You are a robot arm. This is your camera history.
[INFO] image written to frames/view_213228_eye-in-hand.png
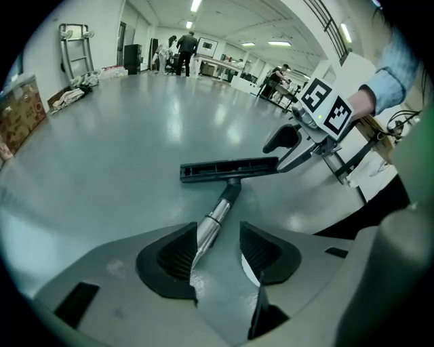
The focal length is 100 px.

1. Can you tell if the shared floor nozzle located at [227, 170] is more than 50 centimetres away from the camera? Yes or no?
no
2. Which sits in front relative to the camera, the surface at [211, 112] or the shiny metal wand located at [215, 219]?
the shiny metal wand located at [215, 219]
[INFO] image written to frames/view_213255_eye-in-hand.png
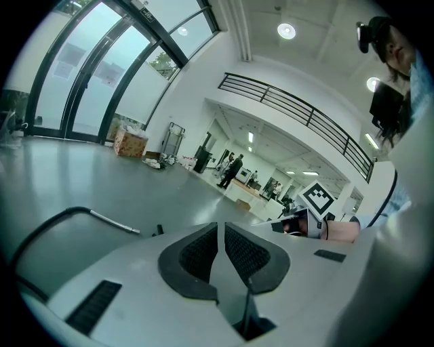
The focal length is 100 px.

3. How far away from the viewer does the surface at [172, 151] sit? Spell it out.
two hundred ninety-eight centimetres
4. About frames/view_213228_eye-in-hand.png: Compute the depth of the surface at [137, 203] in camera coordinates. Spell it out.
nineteen centimetres
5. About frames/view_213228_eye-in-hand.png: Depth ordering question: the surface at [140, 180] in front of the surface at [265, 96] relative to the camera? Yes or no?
yes
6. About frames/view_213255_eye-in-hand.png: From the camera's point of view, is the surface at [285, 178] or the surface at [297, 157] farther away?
the surface at [285, 178]
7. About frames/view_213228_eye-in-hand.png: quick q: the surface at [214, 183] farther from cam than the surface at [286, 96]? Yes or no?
no
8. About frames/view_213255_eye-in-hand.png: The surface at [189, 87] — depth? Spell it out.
two hundred twenty-three centimetres
